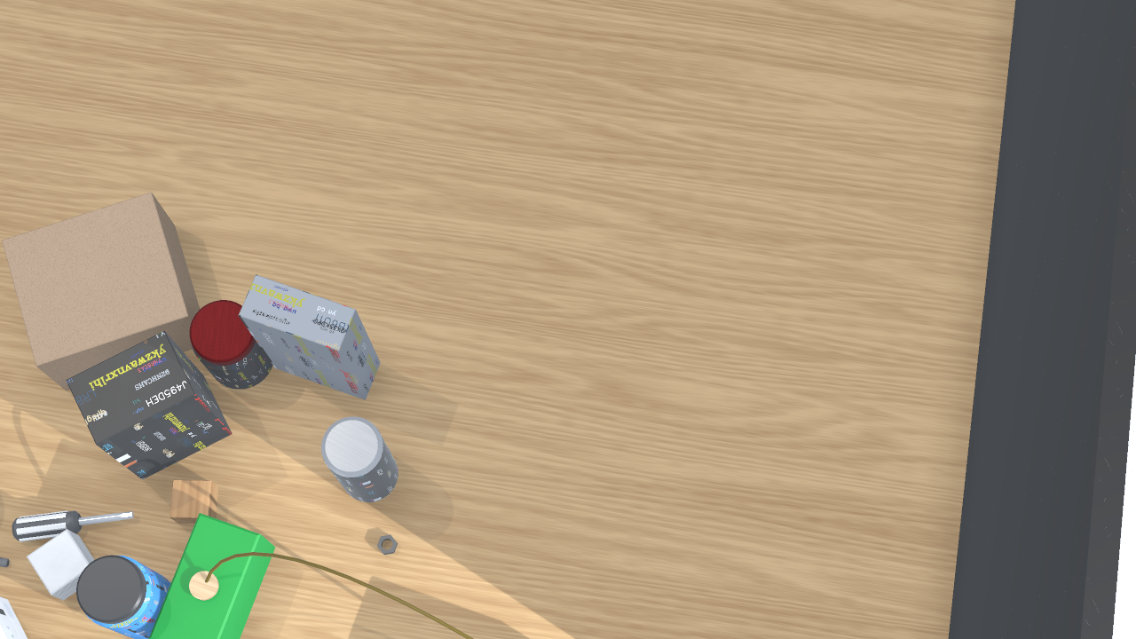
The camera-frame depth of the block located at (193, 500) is 1.65 meters.
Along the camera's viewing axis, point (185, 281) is 1.69 meters out.
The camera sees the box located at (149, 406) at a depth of 1.54 meters.
